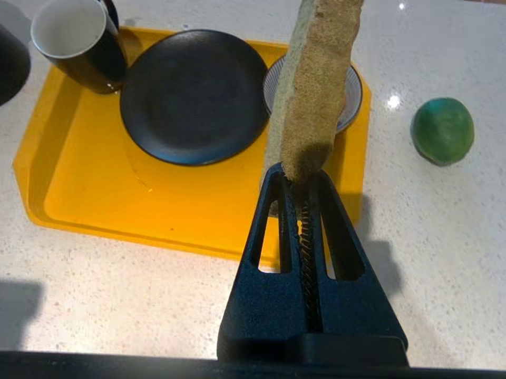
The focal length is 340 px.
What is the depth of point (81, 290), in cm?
41.5
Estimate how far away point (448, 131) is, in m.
0.39
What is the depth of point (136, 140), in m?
0.45
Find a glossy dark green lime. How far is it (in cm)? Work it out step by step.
Location: (441, 130)
Edges: (428, 101), (458, 161)
Size in the image = √((458 - 428)² + (161 - 101)²) = 67 px
Actual size ≈ 8.1 cm
Distance from the camera = focal length × actual size / size in the image = 340 × 8.1 / 67 = 41.1 cm
